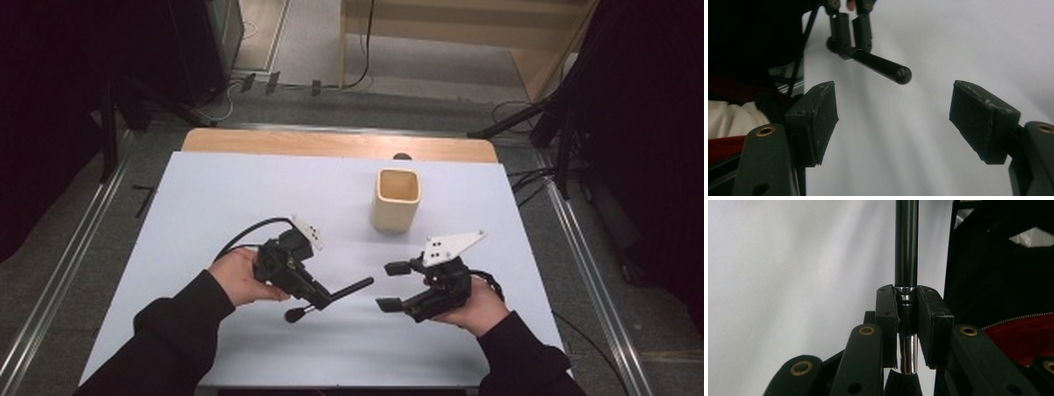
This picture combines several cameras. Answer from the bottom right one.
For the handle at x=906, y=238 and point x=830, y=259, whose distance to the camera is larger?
point x=830, y=259

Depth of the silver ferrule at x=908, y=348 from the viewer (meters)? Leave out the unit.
0.091

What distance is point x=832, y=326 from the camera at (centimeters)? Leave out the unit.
17.1

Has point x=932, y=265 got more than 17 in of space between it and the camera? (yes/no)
no

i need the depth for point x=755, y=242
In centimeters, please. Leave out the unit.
15.6

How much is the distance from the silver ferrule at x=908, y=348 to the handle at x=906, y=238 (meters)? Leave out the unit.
0.051

